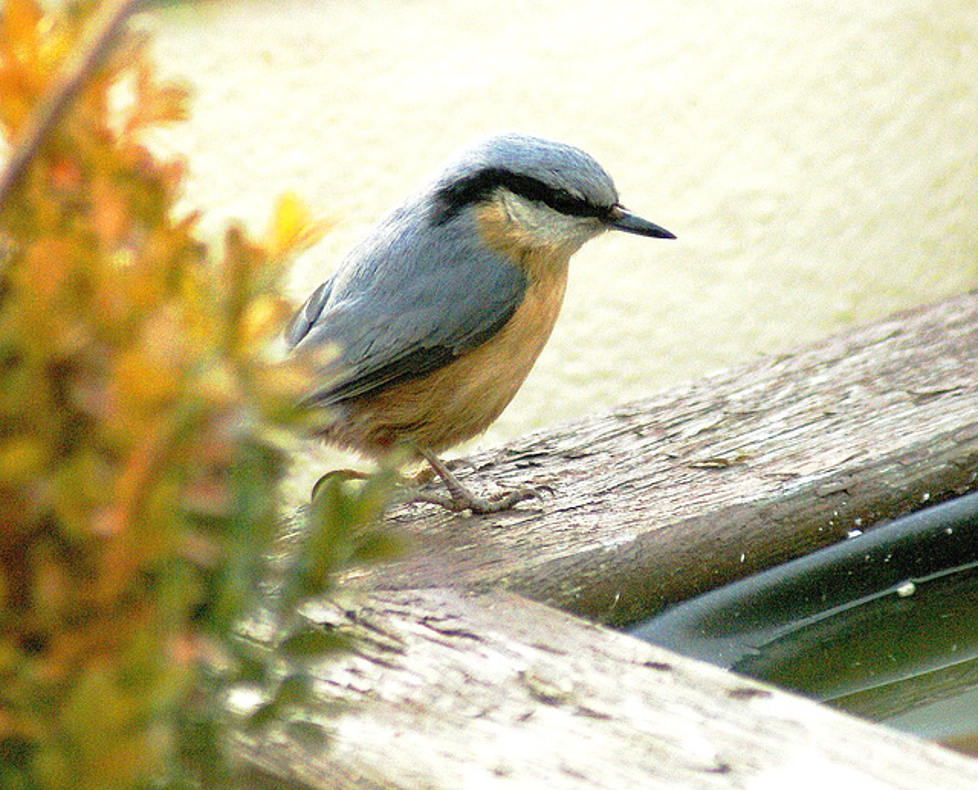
Q: How far is the nuthatch located at (x=457, y=298) from me, looking through this camera? Report lengths in inches. Round it.
A: 17 in.
Q: How wide do my fingers need to spread to hold the nuthatch located at (x=457, y=298)? Report lengths in inches. Round it.
A: Maybe 2 in.
